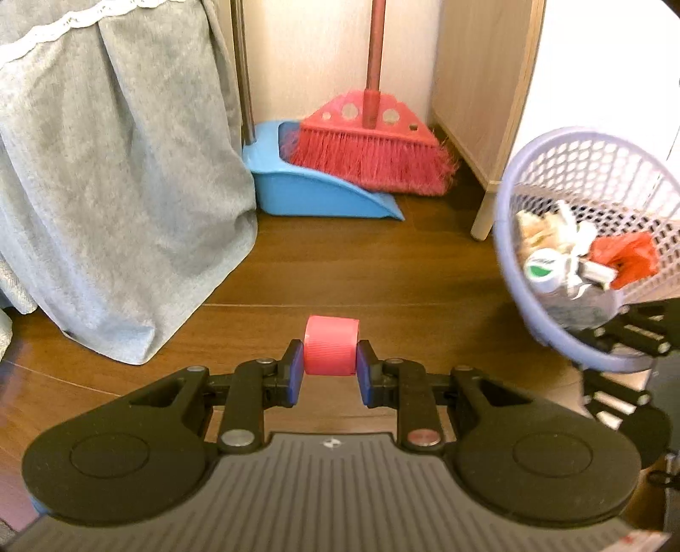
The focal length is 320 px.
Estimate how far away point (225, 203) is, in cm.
36.4
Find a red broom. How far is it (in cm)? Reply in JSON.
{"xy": [364, 139], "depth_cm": 49.1}
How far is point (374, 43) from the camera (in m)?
0.40
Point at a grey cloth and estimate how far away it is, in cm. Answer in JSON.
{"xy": [128, 188], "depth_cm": 25.6}
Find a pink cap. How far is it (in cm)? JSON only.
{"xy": [331, 338], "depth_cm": 13.6}
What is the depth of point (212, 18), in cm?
23.2
